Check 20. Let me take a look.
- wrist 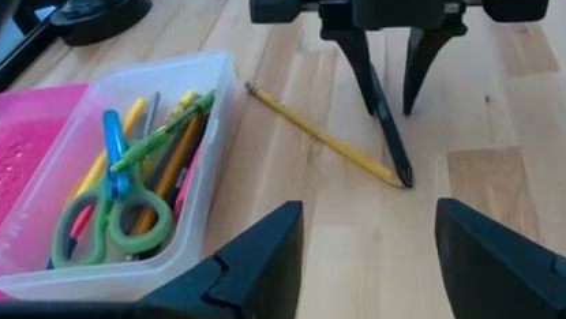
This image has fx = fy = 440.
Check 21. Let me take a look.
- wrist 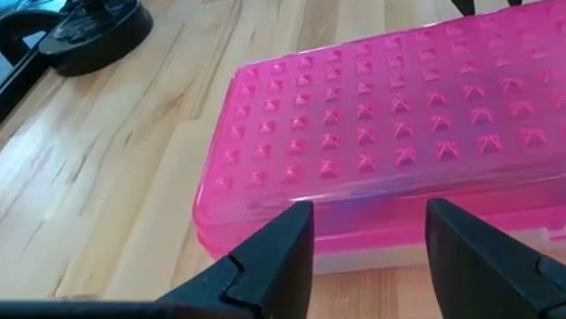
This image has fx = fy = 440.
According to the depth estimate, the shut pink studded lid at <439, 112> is 193 millimeters from the camera.
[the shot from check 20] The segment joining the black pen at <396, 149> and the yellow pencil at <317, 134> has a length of 67 millimeters.
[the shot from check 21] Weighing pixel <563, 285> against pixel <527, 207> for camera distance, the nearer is pixel <563, 285>.
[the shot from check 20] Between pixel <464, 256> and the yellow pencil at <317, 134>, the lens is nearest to pixel <464, 256>.
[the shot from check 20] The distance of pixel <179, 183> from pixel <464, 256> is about 275 millimeters.
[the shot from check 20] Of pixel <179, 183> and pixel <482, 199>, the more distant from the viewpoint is pixel <179, 183>.
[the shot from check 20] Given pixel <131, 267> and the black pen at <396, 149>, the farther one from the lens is the black pen at <396, 149>.
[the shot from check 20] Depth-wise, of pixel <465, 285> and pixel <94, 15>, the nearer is pixel <465, 285>.
